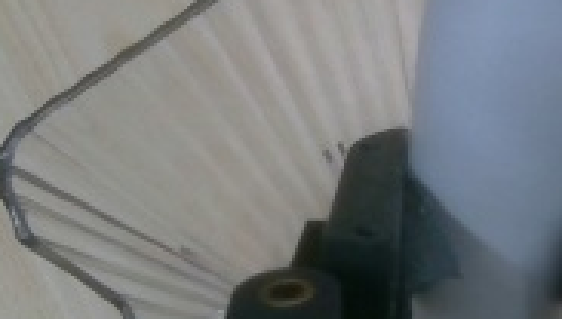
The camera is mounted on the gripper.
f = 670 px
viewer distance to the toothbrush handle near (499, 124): 8 cm.
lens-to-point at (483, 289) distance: 9 cm.
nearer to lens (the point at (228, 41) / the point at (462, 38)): The point at (462, 38).
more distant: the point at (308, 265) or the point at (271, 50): The point at (271, 50).
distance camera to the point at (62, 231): 21 cm.
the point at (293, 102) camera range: 21 cm.
